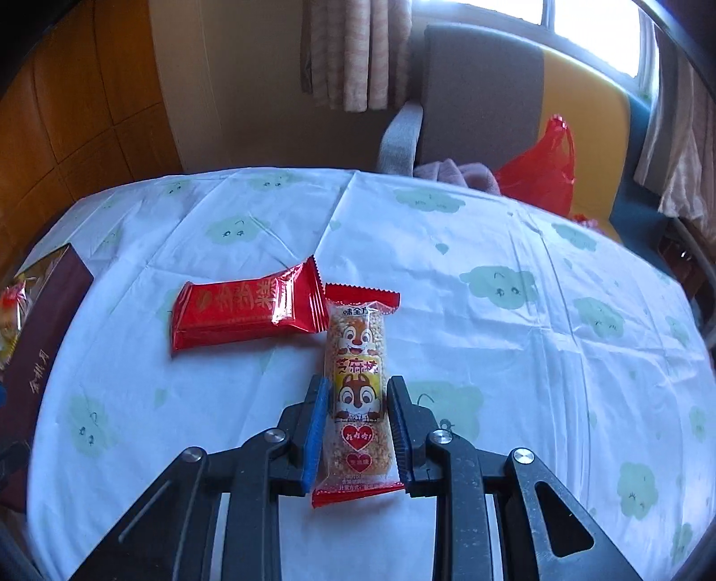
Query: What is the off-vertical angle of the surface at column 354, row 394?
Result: 85°
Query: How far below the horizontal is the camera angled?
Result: 49°
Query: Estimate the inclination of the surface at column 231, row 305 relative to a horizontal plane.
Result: 4°
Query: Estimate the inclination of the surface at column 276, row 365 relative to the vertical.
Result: 90°
